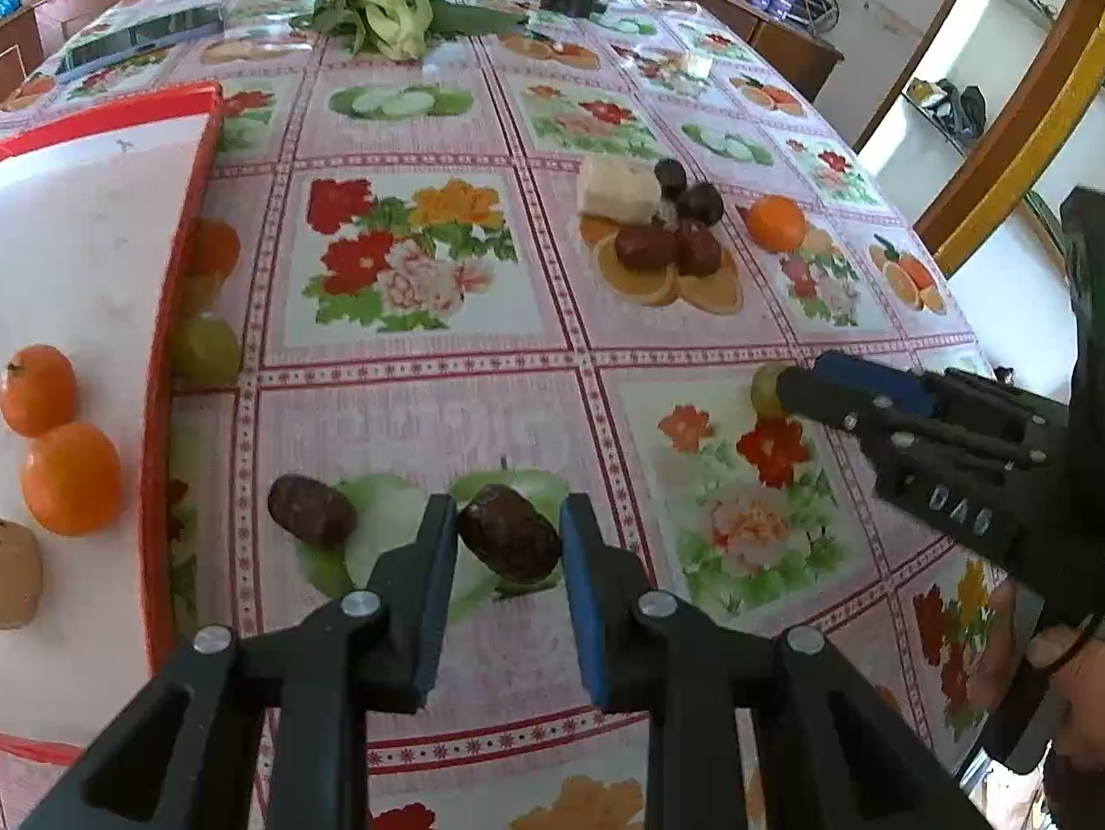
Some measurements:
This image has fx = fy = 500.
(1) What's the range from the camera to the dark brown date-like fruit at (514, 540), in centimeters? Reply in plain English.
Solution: From where the picture was taken, the dark brown date-like fruit at (514, 540) is about 11.3 centimeters away.
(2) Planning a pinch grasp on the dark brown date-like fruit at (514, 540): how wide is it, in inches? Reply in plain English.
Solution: A gripper closing on the dark brown date-like fruit at (514, 540) needs an opening of about 0.7 inches.
